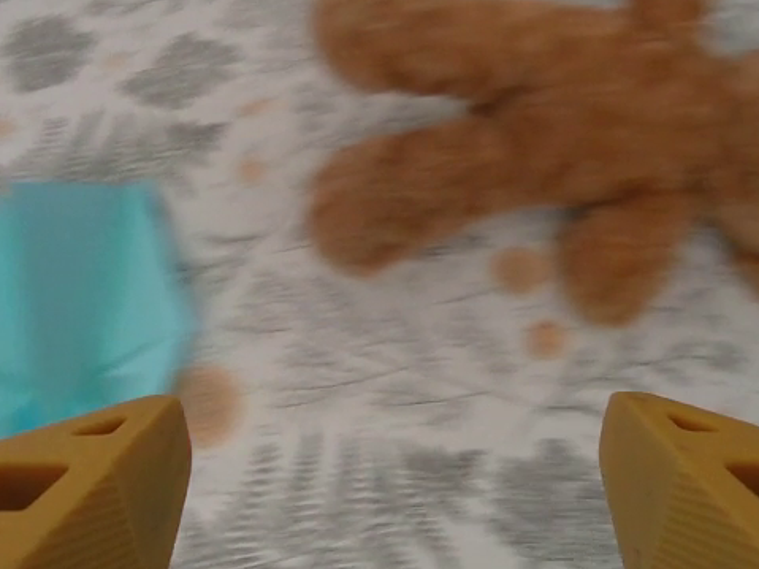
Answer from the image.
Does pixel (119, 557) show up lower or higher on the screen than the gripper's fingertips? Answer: lower
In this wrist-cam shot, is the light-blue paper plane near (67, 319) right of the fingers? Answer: no
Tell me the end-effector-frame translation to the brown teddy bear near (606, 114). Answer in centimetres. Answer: right by 10.2 cm, then down by 2.3 cm, then forward by 21.7 cm
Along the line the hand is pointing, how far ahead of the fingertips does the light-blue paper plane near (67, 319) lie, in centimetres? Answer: 17.4 cm
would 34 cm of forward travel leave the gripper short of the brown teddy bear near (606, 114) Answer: no
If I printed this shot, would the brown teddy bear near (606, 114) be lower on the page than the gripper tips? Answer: no
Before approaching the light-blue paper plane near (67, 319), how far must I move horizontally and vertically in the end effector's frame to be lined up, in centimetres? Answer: left by 15.7 cm, then down by 11.2 cm
